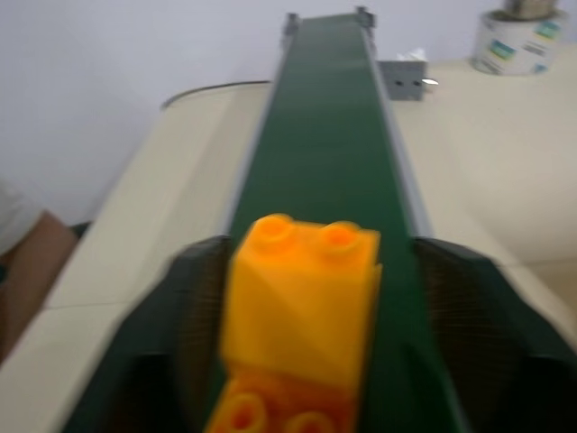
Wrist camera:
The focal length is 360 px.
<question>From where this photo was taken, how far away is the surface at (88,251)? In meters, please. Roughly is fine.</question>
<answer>About 0.28 m</answer>
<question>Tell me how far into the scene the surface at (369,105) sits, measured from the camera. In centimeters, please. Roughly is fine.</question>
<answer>About 25 cm</answer>
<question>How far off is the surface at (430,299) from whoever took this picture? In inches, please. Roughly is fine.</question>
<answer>About 4 in</answer>
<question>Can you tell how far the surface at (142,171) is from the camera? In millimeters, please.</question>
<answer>About 369 mm</answer>
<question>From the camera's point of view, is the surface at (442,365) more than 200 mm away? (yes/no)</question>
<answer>No</answer>
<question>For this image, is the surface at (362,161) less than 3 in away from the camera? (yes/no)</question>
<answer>No</answer>
